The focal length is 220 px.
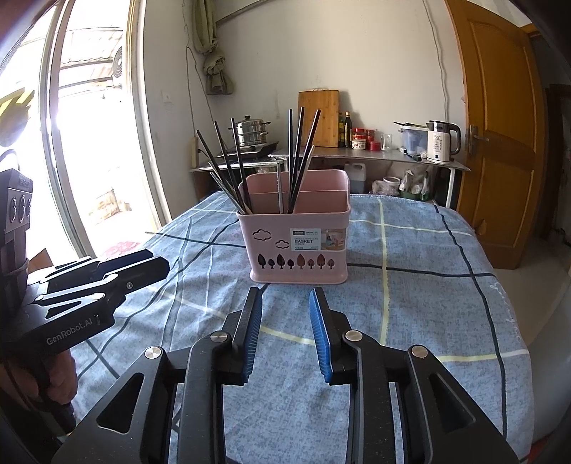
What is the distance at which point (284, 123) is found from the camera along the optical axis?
1.529m

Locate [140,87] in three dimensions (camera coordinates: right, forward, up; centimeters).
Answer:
(-91.4, 90.6, 96.6)

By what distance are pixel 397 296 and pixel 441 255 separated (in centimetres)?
14.3

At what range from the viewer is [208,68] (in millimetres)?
1269

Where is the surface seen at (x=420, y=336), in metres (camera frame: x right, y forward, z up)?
(0.154, 0.196, -0.109)

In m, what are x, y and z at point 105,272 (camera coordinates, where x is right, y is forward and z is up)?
(-0.145, 0.133, -0.026)

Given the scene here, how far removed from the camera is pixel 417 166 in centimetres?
123.6

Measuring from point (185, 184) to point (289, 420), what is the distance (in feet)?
5.169

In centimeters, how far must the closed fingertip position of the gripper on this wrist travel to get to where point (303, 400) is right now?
11.7

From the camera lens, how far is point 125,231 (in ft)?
7.673

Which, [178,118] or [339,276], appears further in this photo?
[178,118]

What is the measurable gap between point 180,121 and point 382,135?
138.1cm

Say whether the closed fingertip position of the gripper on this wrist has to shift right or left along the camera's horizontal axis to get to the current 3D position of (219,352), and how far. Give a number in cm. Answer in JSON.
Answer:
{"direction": "left", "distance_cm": 2.4}

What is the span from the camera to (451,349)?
167 millimetres

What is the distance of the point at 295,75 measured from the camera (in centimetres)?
130.3

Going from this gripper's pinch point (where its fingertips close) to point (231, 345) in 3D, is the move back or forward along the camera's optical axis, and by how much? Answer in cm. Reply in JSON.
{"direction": "back", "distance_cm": 5.7}

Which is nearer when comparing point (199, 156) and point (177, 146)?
point (177, 146)

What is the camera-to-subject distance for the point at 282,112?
4.885 feet

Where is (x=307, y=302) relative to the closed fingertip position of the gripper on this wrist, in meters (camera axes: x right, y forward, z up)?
(0.029, 0.143, -0.044)

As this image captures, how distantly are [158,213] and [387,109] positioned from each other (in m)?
1.757

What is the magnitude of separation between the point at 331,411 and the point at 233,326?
5.78 inches

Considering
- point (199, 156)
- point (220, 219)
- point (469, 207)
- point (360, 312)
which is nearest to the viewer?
point (360, 312)

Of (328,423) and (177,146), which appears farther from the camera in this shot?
(177,146)

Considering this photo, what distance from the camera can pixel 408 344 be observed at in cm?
19.2

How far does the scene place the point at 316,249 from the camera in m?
0.282

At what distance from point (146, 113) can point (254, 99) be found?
864 mm

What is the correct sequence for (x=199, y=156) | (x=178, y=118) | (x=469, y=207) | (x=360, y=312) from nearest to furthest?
(x=360, y=312) → (x=469, y=207) → (x=178, y=118) → (x=199, y=156)
